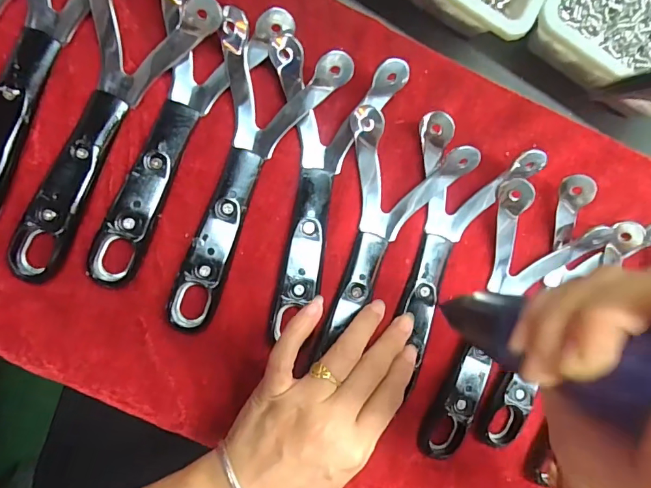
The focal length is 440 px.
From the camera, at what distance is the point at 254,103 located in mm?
292

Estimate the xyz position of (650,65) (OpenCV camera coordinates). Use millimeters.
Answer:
(238, -131, 320)

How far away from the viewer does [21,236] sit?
0.27 m

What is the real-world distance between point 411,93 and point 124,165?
0.20 m

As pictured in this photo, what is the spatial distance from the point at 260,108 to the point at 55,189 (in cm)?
13.6

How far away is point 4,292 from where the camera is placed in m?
0.27

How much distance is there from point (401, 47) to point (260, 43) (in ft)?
0.33

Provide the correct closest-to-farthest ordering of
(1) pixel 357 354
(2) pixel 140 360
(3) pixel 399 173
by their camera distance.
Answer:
(1) pixel 357 354, (2) pixel 140 360, (3) pixel 399 173

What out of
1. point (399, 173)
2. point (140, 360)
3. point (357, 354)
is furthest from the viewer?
point (399, 173)

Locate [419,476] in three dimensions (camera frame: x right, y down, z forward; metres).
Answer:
(0.068, 0.168, 0.317)

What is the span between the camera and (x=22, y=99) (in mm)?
266

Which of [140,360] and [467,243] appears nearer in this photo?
[140,360]

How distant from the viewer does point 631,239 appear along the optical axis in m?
0.32

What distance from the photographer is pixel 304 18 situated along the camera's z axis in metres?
0.30

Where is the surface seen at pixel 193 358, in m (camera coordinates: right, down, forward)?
(-0.087, 0.076, 0.290)

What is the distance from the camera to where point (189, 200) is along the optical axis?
0.952ft

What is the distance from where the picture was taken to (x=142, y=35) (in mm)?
281

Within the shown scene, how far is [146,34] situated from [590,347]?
0.977 ft

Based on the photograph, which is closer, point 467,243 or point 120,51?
point 120,51

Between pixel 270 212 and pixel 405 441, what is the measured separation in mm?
189

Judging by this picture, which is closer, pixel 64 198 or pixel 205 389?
pixel 64 198

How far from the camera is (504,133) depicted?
1.062ft

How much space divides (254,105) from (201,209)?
78 millimetres
